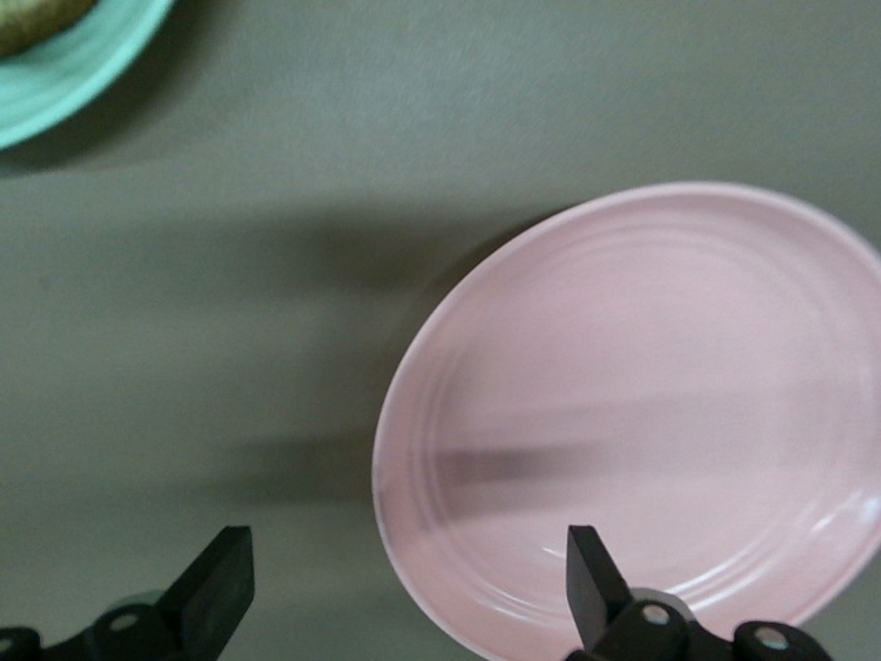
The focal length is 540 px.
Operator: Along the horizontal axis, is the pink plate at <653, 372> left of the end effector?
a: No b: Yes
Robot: a
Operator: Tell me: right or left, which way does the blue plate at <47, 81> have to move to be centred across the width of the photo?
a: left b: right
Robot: b
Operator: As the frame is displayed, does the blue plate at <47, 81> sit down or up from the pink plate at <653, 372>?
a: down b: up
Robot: b
